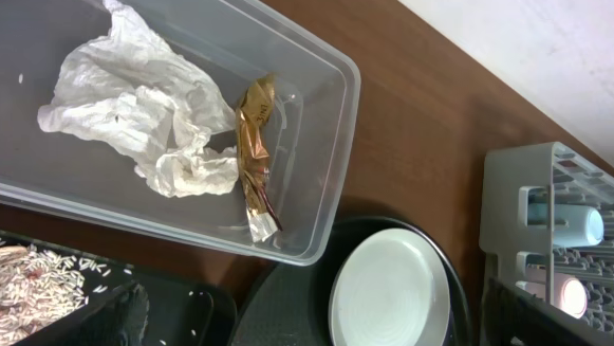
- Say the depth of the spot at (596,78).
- 22.3 inches
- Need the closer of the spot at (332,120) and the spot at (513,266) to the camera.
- the spot at (332,120)
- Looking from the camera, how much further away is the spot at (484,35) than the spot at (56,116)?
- 10.7 inches
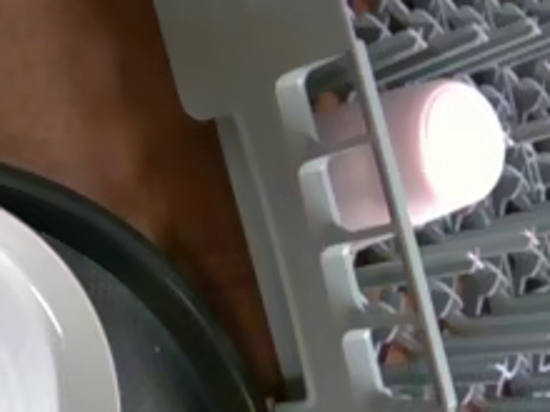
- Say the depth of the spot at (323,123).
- 15.5 inches
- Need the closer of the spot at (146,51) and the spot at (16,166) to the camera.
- the spot at (16,166)
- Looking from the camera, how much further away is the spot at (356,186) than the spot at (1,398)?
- 2.6 inches
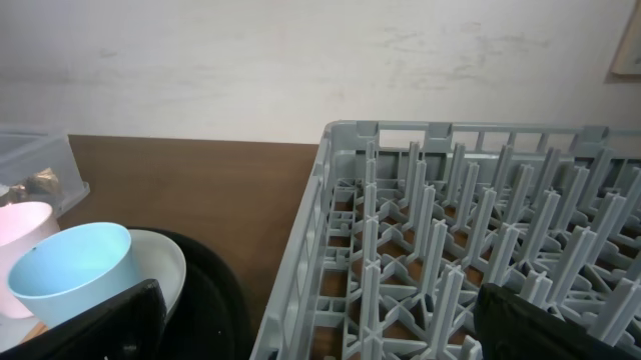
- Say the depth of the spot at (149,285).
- 3.5 inches
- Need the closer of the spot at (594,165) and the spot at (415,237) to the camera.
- the spot at (415,237)
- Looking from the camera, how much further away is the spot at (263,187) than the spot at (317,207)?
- 8.2 inches
